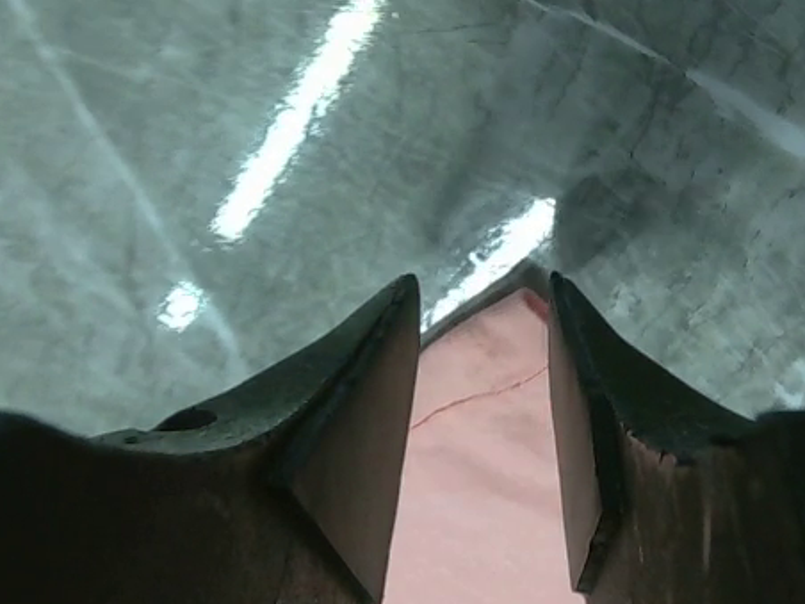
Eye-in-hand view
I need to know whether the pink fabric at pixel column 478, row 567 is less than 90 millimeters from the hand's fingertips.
No

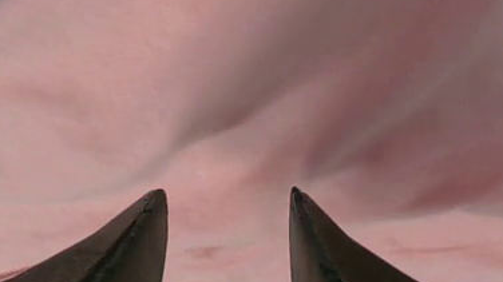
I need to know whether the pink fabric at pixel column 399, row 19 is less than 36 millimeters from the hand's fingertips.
No

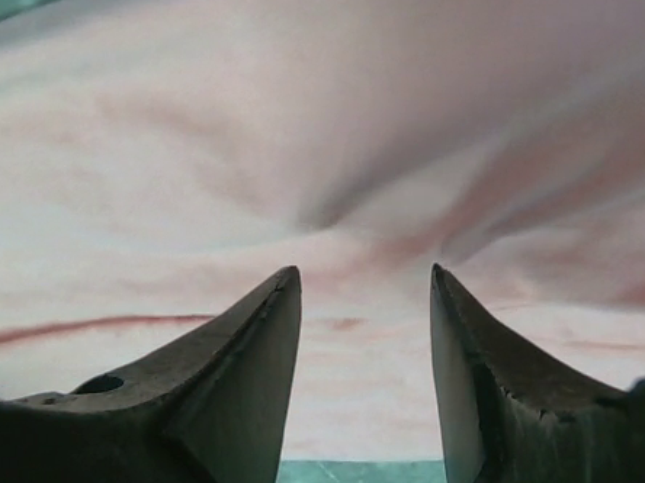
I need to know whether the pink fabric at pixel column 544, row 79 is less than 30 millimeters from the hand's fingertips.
No

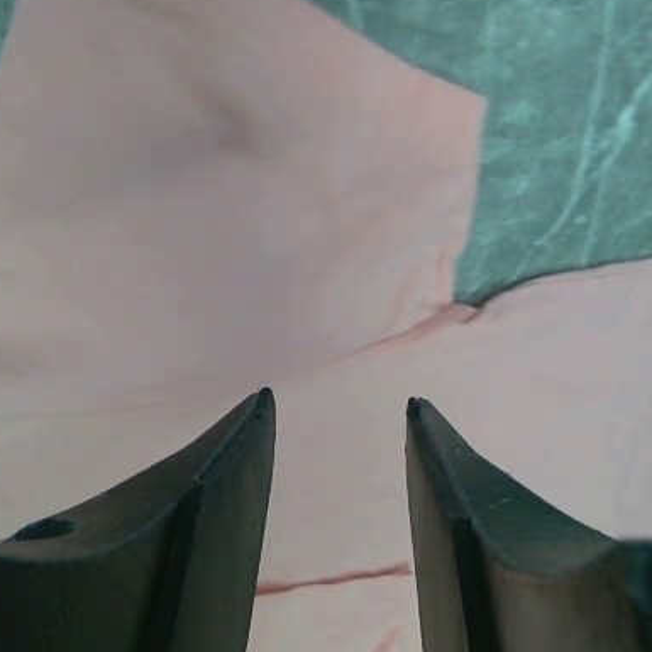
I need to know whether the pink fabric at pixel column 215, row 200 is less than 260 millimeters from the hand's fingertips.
Yes

